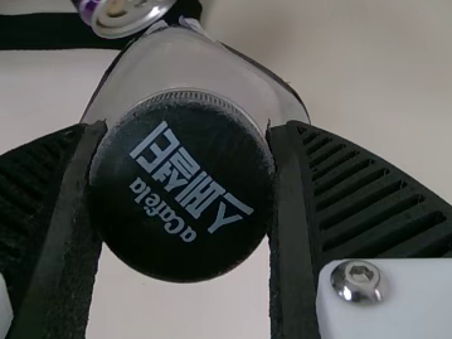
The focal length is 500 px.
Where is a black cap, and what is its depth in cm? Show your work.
Location: (181, 173)
Edges: (181, 91), (181, 281)
Apparent size = 281 − 91 = 190 px
Physical size ≈ 3.9 cm
Depth = focal length × physical size ÷ apparent size = 500 × 3.9 ÷ 190 = 10.3 cm
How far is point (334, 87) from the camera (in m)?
0.324
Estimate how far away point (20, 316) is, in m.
0.065
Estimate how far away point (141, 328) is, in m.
0.298
